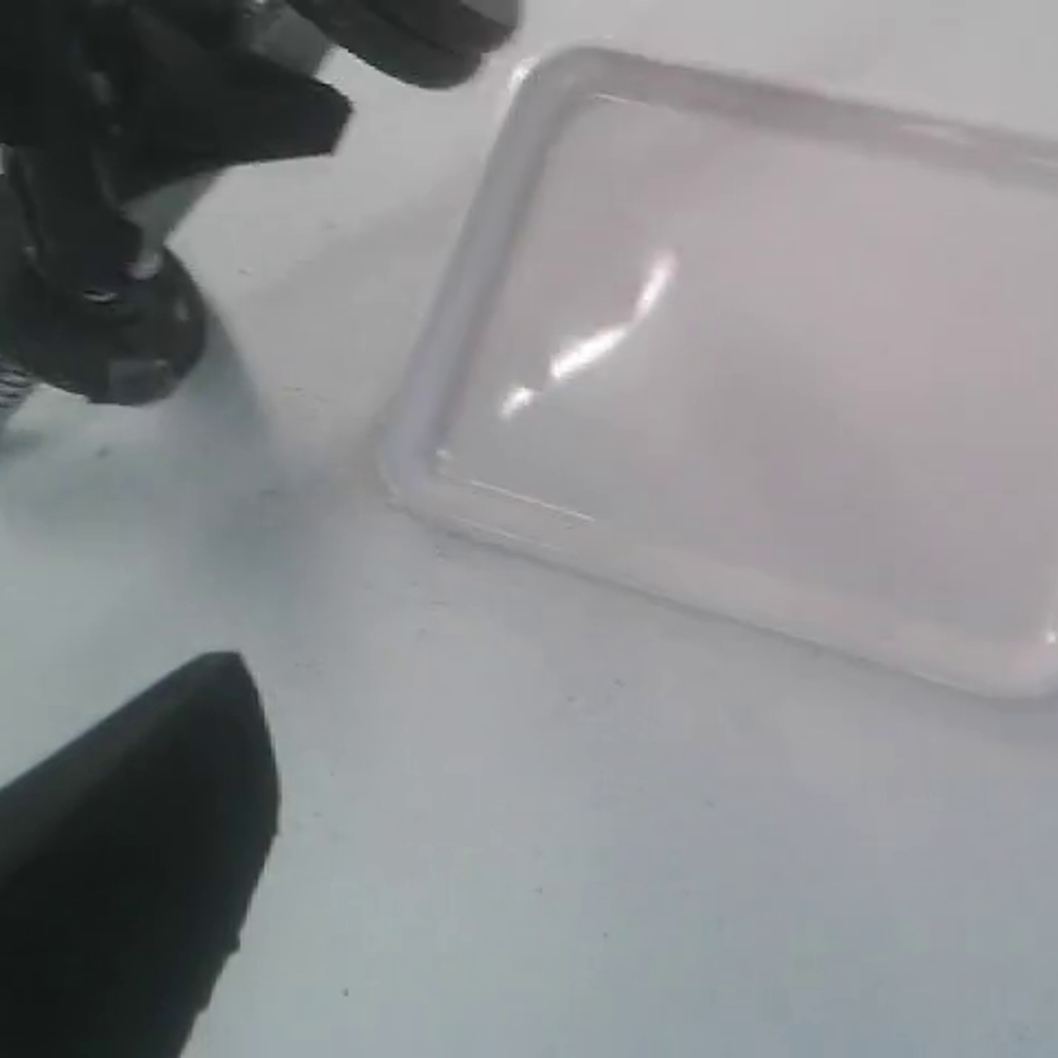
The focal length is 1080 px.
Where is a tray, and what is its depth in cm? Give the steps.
Location: (816, 375)
Opposite edges: (727, 616), (865, 105)
Size in pixels = √((865 - 727)² + (616 - 105)²) = 529 px
Physical size ≈ 20.2 cm
Distance from the camera = focal length × physical size / size in pixels = 1080 × 20.2 / 529 = 41.2 cm
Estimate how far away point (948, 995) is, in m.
0.33
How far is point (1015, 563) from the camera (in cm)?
36.5
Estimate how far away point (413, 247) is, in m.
0.42
